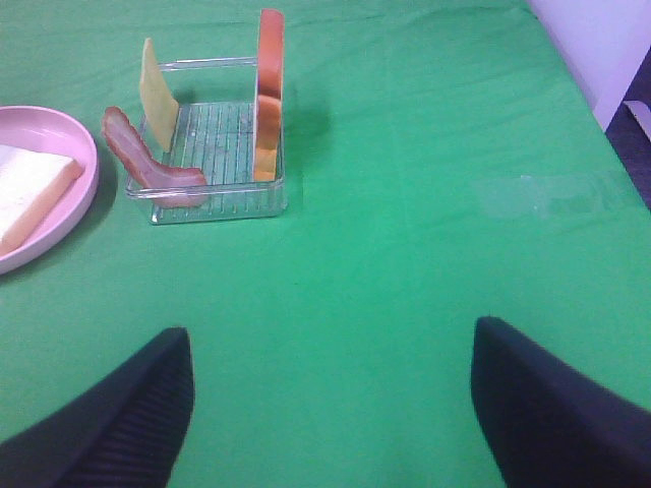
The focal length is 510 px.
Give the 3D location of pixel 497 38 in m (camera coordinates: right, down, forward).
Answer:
(0.212, -0.232, 0.632)

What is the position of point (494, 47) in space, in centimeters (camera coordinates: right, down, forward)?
(20.4, -21.7, 62.0)

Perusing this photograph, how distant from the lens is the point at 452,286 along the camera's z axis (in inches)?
16.14

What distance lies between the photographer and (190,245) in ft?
1.445

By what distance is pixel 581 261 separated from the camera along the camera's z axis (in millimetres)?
423

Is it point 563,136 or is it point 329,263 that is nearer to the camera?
point 329,263

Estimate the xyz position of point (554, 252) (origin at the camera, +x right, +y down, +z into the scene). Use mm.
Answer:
(192, 22, 430)

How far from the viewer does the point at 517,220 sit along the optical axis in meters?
0.452

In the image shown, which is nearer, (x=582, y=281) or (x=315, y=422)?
(x=315, y=422)

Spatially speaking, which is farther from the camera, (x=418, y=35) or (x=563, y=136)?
(x=418, y=35)

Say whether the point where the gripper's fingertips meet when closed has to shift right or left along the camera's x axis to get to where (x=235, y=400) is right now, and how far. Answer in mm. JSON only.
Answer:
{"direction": "left", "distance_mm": 63}

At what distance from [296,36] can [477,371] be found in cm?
59.4

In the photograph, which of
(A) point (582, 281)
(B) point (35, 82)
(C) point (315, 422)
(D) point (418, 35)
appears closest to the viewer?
(C) point (315, 422)

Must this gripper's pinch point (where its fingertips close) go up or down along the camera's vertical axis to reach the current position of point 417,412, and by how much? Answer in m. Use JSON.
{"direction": "down", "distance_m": 0.095}

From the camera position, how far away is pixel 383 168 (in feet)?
1.625

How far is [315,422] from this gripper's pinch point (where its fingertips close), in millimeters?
246

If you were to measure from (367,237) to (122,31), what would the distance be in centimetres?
44.2

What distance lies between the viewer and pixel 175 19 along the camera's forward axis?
0.666 meters

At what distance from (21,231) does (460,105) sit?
0.442m

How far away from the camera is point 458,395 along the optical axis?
355 mm

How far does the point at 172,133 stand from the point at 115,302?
201 millimetres

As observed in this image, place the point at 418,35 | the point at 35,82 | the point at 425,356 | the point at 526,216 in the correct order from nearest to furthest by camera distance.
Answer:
the point at 425,356 → the point at 526,216 → the point at 35,82 → the point at 418,35

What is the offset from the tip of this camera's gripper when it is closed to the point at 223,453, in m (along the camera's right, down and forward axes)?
(-0.067, 0.117, 0.214)

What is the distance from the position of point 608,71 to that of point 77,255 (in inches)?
22.78

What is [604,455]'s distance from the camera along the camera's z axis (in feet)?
0.227

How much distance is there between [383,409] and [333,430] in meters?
0.038

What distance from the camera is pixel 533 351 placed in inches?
3.91
